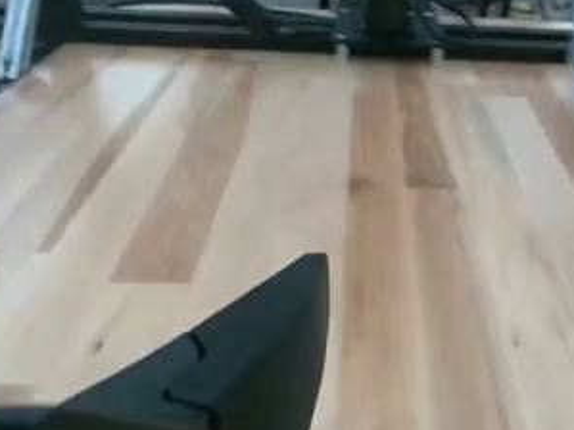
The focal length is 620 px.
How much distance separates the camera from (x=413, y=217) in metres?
0.417

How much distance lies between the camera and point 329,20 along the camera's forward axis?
66.7 cm

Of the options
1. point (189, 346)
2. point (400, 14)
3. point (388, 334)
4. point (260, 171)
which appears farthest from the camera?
point (400, 14)

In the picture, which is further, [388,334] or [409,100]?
[409,100]

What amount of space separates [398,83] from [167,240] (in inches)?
11.44

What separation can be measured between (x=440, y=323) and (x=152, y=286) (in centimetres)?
16.2

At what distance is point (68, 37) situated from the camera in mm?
672

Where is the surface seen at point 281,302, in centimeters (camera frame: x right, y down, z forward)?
(0.0, 1.2, 8.7)

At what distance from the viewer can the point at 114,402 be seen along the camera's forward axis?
64 millimetres

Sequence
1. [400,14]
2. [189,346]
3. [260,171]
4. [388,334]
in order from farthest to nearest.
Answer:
[400,14]
[260,171]
[388,334]
[189,346]

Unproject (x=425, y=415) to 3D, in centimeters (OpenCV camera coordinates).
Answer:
(6.6, 9.5, 29.5)

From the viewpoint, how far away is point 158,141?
0.497 m

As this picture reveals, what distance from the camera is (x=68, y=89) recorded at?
569 millimetres

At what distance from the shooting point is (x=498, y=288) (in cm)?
36.0

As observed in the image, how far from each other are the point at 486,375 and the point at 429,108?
0.965 feet

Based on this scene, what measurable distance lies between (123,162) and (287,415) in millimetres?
411

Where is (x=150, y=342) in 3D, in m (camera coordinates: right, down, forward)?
(-0.067, 0.064, 0.338)

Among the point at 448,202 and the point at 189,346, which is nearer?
the point at 189,346

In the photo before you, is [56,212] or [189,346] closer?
[189,346]

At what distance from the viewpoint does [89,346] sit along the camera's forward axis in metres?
0.338

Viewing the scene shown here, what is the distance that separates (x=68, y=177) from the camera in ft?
1.503

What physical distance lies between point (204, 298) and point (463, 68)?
0.393 metres

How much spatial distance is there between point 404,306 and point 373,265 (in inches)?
1.45
